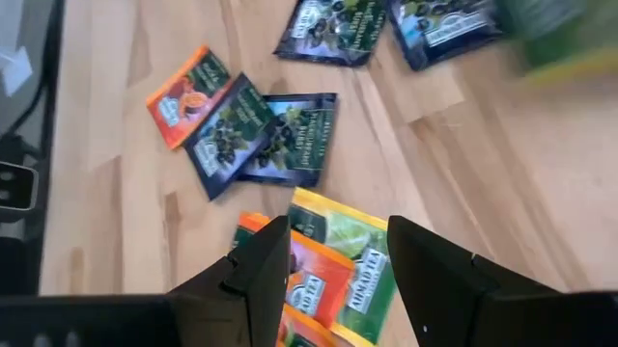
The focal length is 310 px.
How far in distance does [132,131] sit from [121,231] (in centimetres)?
8.9

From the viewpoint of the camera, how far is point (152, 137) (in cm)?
26.4

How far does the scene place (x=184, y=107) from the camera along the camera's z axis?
25.2cm

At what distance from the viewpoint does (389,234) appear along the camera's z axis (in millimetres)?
104

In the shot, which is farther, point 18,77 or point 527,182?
point 18,77

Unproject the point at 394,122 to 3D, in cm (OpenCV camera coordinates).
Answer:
(4.8, -3.1, 18.8)

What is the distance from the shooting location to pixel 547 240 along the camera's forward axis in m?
0.145

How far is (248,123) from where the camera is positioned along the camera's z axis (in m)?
0.214

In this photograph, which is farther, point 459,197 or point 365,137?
point 365,137

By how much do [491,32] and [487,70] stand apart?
0.92 inches

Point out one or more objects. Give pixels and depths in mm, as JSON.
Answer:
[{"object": "yellow-green", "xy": [366, 288], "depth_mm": 162}]

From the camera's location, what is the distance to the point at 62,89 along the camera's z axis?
1.110 ft

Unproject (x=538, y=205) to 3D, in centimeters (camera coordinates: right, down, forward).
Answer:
(10.8, 1.5, 15.0)

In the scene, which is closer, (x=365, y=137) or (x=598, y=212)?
(x=598, y=212)

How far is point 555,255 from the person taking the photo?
0.142 meters

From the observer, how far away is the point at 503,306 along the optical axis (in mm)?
51

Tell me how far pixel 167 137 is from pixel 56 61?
0.237 m

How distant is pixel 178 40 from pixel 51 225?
20.4 centimetres
